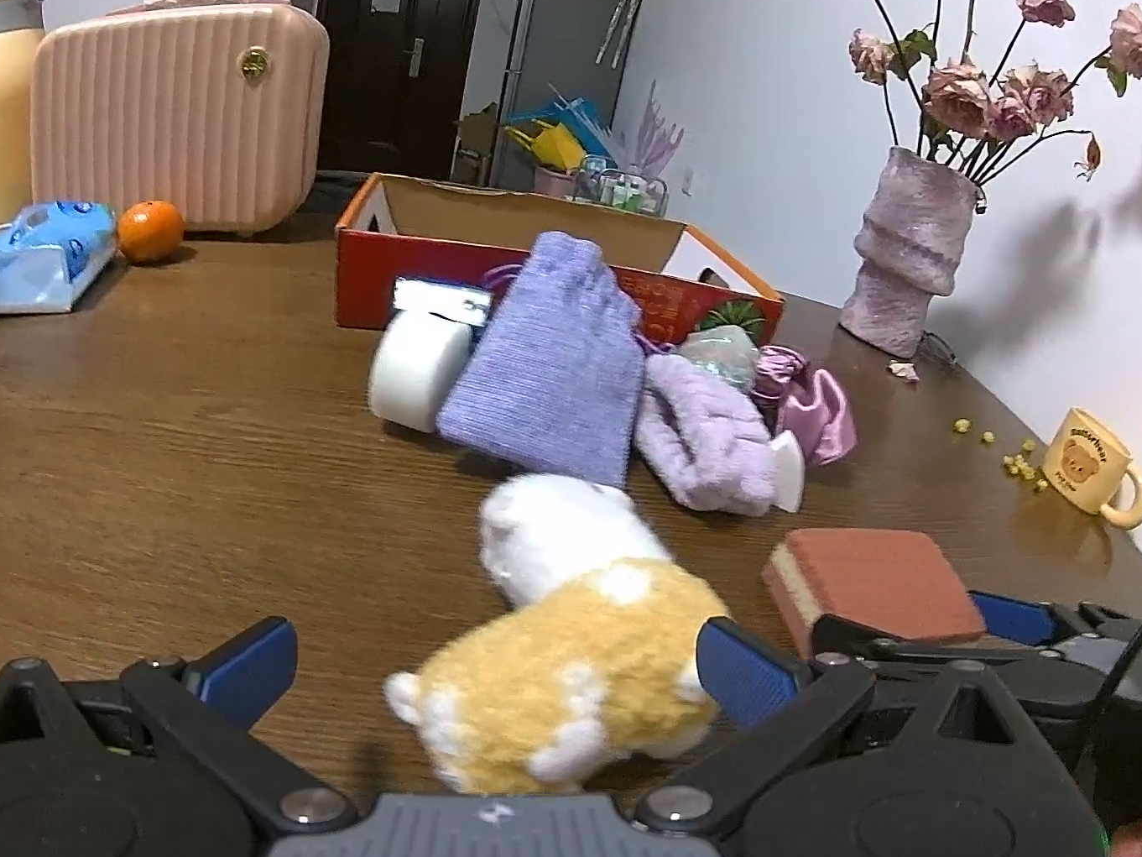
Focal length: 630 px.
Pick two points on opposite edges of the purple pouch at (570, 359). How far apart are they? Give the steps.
Actual span ≈ 8.9 cm
Opposite edges: (485, 329), (641, 384)
Span in the image = √((641 − 485)² + (384 − 329)²) = 165 px
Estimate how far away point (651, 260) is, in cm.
62.9
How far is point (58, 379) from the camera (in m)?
0.314
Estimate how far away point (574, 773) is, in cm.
14.7
